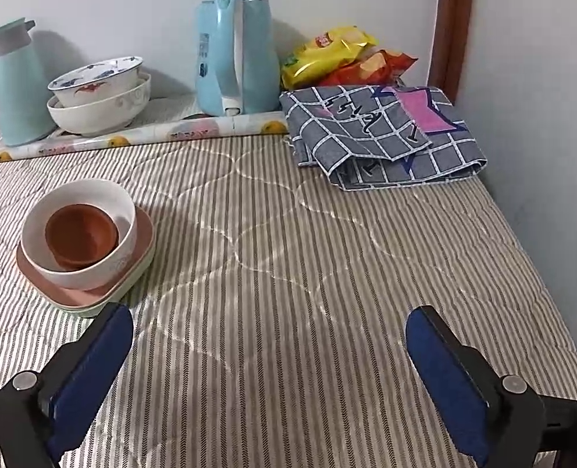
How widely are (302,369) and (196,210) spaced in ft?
0.75

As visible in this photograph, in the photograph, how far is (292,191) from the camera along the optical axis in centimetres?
44.8

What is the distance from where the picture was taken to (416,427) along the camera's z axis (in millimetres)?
247

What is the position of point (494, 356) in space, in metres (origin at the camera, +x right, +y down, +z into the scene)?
(0.195, 0.118, 0.284)

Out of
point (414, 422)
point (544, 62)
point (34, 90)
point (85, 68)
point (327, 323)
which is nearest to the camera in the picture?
point (414, 422)

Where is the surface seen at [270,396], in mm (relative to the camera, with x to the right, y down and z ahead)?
(-13, 132, 268)

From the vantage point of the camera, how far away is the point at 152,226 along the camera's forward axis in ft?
1.14

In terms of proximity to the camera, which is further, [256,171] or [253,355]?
[256,171]

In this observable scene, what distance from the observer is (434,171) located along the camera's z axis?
45.8 centimetres

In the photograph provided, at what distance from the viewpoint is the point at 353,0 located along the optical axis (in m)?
0.57

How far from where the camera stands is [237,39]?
1.528 feet

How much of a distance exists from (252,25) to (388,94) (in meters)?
0.23

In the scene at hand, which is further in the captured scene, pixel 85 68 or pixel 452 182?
pixel 85 68

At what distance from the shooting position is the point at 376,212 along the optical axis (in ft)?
1.38

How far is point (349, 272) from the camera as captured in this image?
0.36 metres

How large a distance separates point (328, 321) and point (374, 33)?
589mm

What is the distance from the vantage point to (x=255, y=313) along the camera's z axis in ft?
1.06

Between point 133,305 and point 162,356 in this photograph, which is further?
point 133,305

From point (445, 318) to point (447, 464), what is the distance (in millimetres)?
141

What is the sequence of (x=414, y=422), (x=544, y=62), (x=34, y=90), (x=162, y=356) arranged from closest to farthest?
1. (x=414, y=422)
2. (x=162, y=356)
3. (x=544, y=62)
4. (x=34, y=90)

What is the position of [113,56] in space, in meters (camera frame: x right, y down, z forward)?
(-0.343, -0.347, 0.581)

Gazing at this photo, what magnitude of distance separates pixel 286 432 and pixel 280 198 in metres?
0.27

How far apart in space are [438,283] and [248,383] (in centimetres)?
21.2
